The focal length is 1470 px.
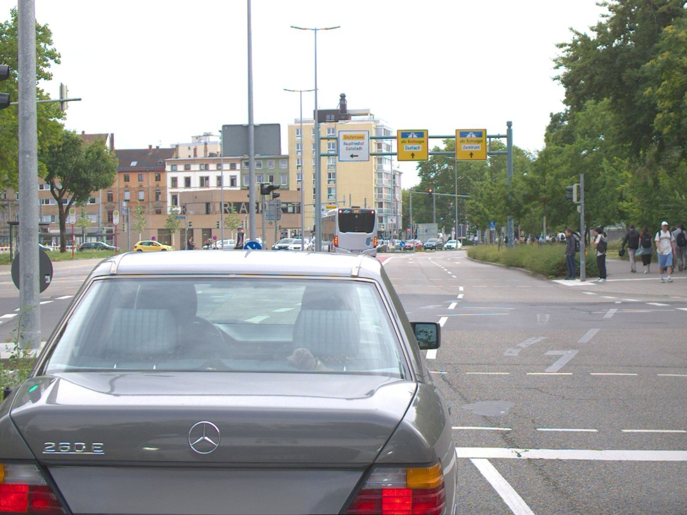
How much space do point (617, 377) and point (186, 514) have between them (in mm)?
12332

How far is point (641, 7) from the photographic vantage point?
2929 inches

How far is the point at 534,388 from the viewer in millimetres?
14922

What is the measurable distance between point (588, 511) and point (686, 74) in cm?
4732

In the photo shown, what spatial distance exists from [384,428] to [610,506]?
4324 mm

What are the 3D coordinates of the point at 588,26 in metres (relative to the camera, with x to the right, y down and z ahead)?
(11.83, -11.09, 71.24)

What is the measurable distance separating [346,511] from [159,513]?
0.57 m

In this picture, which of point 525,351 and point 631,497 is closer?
point 631,497

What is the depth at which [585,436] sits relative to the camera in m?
11.4

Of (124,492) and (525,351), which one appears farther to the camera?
(525,351)

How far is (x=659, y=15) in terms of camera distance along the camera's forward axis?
69.9m

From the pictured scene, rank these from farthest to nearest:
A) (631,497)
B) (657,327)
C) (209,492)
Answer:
(657,327) > (631,497) > (209,492)

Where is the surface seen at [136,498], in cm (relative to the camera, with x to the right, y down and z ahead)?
(-63, 73, 446)

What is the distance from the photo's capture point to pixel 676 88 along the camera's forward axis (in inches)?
2121

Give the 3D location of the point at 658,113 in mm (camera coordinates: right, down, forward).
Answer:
(14135, -6395, 66121)

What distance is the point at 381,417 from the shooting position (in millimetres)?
4534

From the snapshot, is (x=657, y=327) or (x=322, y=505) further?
(x=657, y=327)

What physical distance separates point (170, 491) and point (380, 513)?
643mm

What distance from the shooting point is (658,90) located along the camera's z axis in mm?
66089

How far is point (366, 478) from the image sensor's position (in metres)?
4.47

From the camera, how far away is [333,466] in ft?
14.5

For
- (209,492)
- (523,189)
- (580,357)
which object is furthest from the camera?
(523,189)

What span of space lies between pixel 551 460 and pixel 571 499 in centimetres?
153
